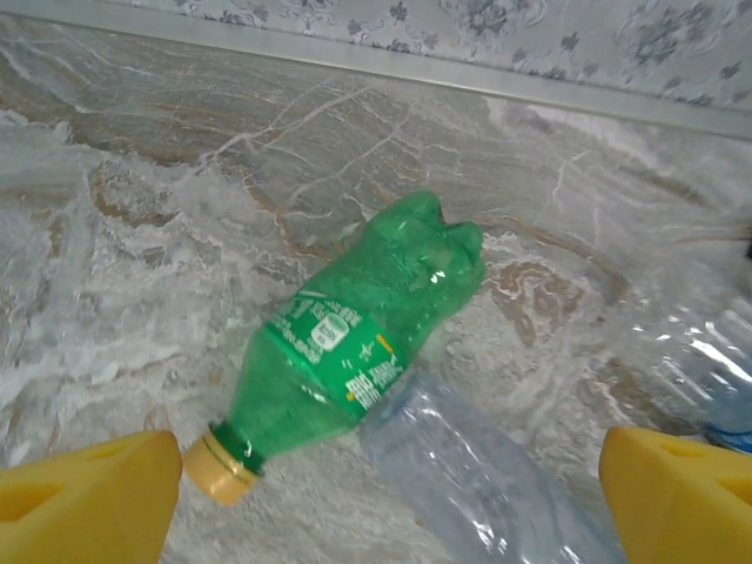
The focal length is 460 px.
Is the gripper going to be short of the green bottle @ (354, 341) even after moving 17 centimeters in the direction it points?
No.
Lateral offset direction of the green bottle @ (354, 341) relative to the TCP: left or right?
Left.
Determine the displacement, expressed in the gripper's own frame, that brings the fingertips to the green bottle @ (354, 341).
Left: 1.3 centimeters; down: 2.8 centimeters; forward: 8.7 centimeters.
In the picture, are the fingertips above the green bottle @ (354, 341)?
No.
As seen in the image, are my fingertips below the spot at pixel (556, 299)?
Yes.
